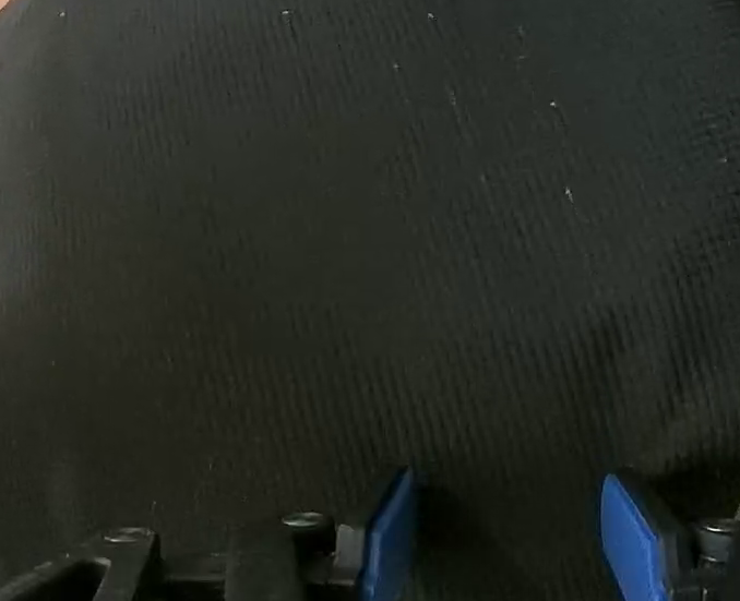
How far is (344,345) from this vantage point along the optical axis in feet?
0.616

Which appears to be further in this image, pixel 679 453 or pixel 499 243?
pixel 499 243

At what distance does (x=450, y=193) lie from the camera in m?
0.196

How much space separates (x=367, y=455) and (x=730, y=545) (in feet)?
0.335

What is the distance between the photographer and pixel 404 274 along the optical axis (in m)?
0.191

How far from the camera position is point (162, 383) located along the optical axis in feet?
0.645

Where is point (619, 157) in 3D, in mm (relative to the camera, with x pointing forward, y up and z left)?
(192, 36, -61)

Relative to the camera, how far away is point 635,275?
17.8 centimetres

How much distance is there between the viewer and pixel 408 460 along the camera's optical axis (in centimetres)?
17.7

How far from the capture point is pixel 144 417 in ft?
0.643

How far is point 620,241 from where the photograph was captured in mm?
183

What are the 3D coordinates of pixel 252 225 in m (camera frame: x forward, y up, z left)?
(0.204, 0.019, 0.030)

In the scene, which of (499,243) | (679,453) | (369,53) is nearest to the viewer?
(679,453)

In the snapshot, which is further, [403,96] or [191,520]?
[403,96]

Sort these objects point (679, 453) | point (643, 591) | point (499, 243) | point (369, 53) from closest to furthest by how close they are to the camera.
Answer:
1. point (643, 591)
2. point (679, 453)
3. point (499, 243)
4. point (369, 53)

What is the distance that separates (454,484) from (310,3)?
14.5 cm

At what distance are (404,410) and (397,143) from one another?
2.73 inches

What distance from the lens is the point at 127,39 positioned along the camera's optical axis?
24.3 centimetres

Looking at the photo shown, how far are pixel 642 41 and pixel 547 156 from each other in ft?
0.159

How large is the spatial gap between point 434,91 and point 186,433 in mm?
108

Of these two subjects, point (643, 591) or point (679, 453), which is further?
point (679, 453)

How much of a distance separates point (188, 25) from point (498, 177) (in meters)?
0.113

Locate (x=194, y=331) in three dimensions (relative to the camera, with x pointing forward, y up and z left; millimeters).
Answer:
(198, -7, 44)
